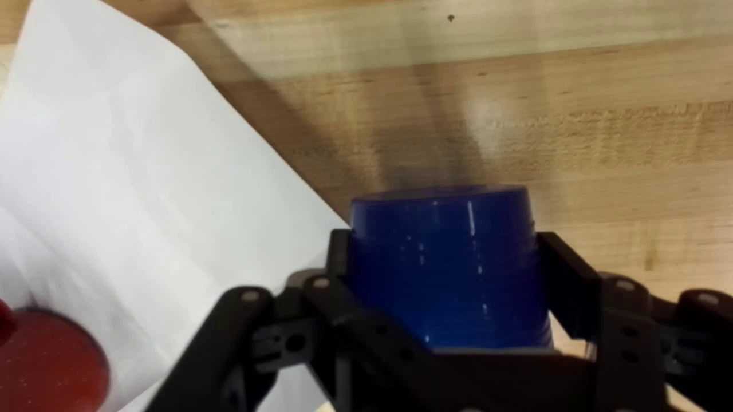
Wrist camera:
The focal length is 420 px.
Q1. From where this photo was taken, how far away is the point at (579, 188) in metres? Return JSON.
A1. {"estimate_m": 0.195}

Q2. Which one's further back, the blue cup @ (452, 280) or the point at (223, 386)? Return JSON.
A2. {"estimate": "blue cup @ (452, 280)"}

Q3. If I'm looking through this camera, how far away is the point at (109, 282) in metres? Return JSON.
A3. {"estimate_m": 0.235}

